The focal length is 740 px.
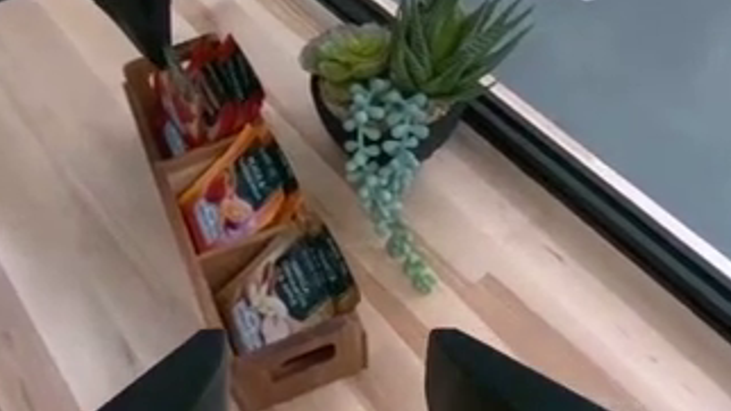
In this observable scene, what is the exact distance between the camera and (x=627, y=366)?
1.402 feet

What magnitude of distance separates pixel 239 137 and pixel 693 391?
0.973ft

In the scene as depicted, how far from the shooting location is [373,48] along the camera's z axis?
463 millimetres

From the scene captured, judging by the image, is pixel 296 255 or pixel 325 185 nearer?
pixel 296 255

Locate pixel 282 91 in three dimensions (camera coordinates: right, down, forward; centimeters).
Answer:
(-6.4, -8.6, 55.6)

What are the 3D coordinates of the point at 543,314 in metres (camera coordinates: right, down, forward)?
(0.102, 0.064, 0.446)

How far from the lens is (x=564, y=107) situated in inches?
65.67

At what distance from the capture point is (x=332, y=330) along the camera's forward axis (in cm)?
39.1

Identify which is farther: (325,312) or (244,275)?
(244,275)

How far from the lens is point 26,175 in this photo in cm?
51.5

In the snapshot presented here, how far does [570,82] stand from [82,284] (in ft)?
4.715

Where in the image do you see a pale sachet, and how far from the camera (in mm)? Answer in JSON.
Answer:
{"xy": [293, 282], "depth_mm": 402}

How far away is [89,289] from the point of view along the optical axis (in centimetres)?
45.9

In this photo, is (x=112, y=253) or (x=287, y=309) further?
(x=112, y=253)

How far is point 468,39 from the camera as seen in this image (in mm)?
430

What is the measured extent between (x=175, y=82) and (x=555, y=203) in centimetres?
26.2

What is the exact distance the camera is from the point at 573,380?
423mm
